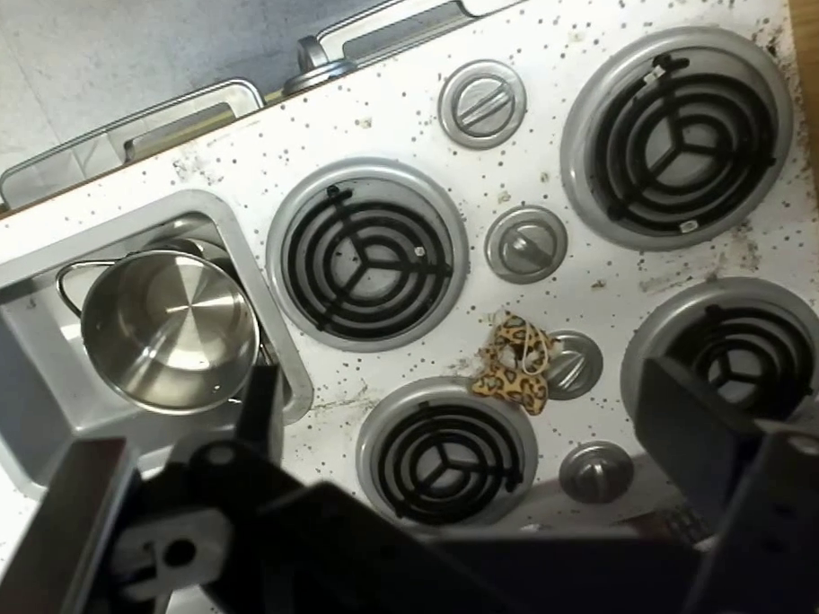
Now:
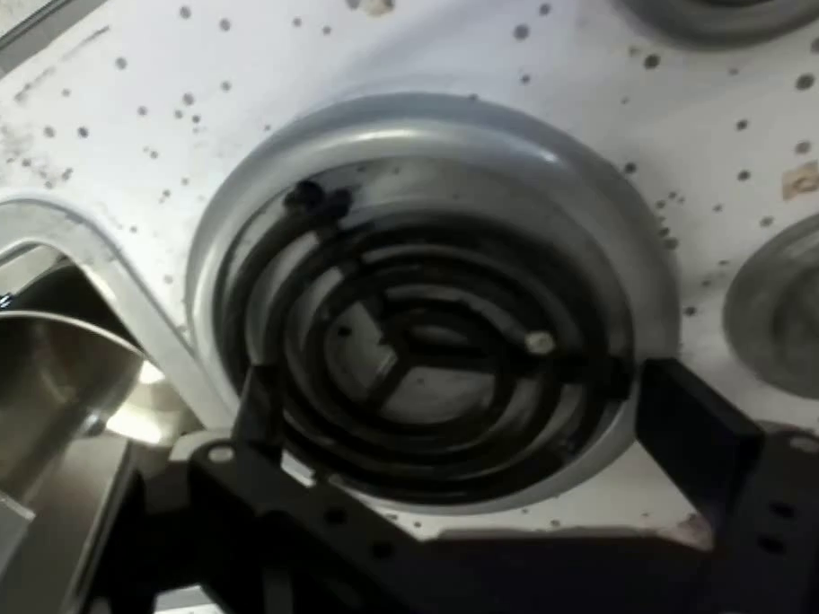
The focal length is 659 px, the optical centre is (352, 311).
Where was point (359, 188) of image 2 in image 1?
[353, 190]
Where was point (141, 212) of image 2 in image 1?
[251, 198]
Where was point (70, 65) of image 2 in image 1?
[238, 134]
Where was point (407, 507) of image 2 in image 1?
[356, 346]
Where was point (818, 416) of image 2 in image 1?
[519, 293]
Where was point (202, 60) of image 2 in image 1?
[296, 137]
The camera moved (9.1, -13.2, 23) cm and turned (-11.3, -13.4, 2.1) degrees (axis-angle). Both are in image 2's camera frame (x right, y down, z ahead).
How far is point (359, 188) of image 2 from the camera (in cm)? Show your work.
Match in image 1: (353, 190)
Lens distortion: small
Without the rotation = (353, 190) rotated by (11.3, 13.4, -2.1) degrees = (508, 40)
Parallax in x = 508 - 359 = 149 px
Pixels from centre = 508 - 352 = 156 px
Depth = (focal length * move right - pixels from centre * move ahead) / parallax = (659 * 9.1 - 156 * 23) / 149 = (5996.9 - 3588) / 149 = 2408.9 / 149 = 16.2 cm
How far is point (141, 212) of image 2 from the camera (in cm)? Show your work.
Match in image 1: (251, 198)
Lens distortion: small
Without the rotation = (251, 198) rotated by (11.3, 13.4, -2.1) degrees = (398, 60)
Parallax in x = 398 - 141 = 257 px
Pixels from centre = 398 - 352 = 46 px
Depth = (focal length * move right - pixels from centre * move ahead) / parallax = (659 * 9.1 - 46 * 23) / 257 = (5996.9 - 1058) / 257 = 4938.9 / 257 = 19.2 cm
